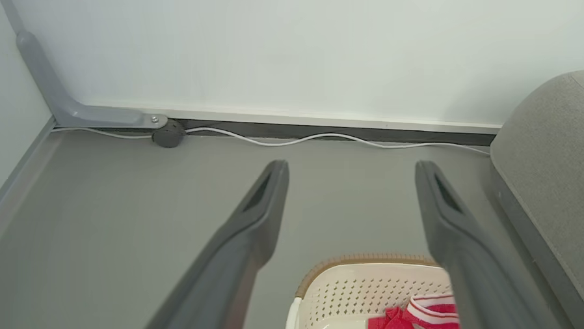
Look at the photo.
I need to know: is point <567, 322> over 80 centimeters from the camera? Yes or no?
no

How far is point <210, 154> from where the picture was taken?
Roughly 69.6 centimeters from the viewpoint.

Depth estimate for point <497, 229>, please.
The camera is 62.3 centimeters from point <497, 229>.

